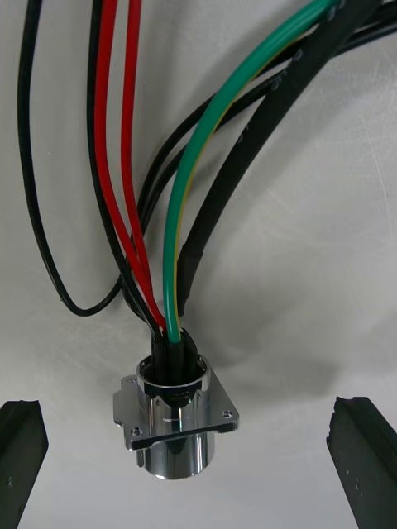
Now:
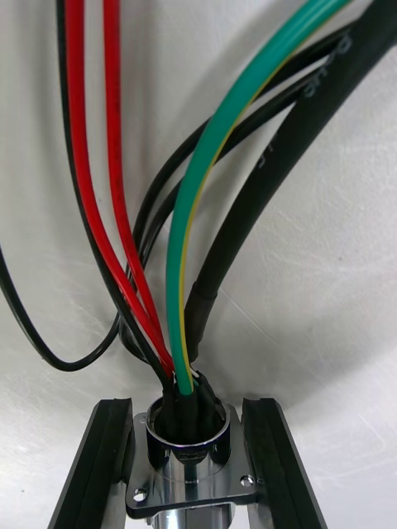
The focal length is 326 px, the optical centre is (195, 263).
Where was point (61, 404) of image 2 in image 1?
[82, 371]
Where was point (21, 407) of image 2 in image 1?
[45, 374]
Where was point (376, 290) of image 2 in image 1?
[352, 264]
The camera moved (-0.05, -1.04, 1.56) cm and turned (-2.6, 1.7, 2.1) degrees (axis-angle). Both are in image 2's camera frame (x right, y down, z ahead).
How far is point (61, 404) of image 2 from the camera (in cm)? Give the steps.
Match in image 1: (82, 371)
Lens distortion: small
With the camera's turn undone = (82, 371) rotated by (2.6, -1.7, -2.1) degrees = (77, 360)
Disparity in y = 360 − 404 = -44 px
Pixels from centre = 360 − 263 = 97 px
Depth = (focal length × move down − pixels from centre × move ahead) ÷ disparity = (326 × (-1.04) − 97 × 1.56) ÷ (-44) = (-339.04 − 151.32) ÷ (-44) = -490.36 ÷ (-44) = 11.1 cm
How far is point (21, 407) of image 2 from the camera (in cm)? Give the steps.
Match in image 1: (45, 374)
Lens distortion: small
With the camera's turn undone = (45, 374) rotated by (2.6, -1.7, -2.1) degrees = (39, 365)
Disparity in y = 365 − 407 = -42 px
Pixels from centre = 365 − 263 = 102 px
Depth = (focal length × move down − pixels from centre × move ahead) ÷ disparity = (326 × (-1.04) − 102 × 1.56) ÷ (-42) = (-339.04 − 159.12) ÷ (-42) = -498.16 ÷ (-42) = 11.9 cm
